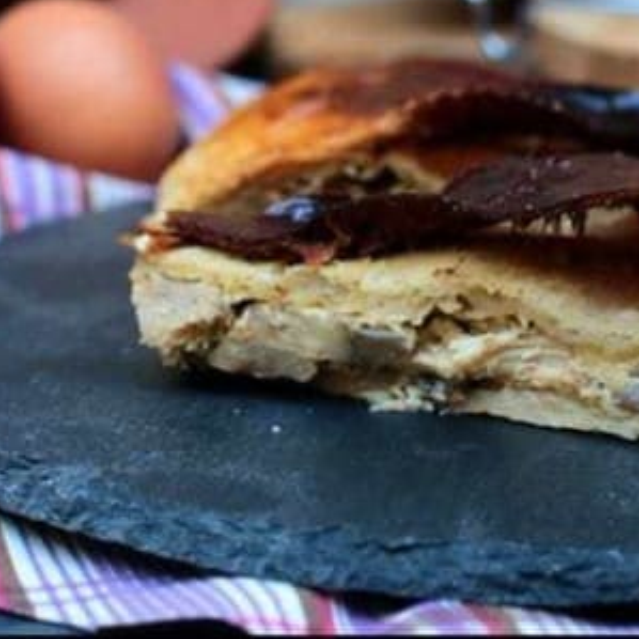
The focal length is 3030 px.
Judging by depth only, is the brown egg at (82, 86) nearer to the viewer than the surface at (330, 302)? -> No
distance camera the surface at (197, 432) -> 0.543 metres
is the camera less than 0.2 metres away from the surface at (612, 236) -> No
Say the depth of the surface at (253, 432). -> 0.544 metres
So how far is the surface at (253, 432) from the brown egg at (82, 86)? -> 0.177 metres
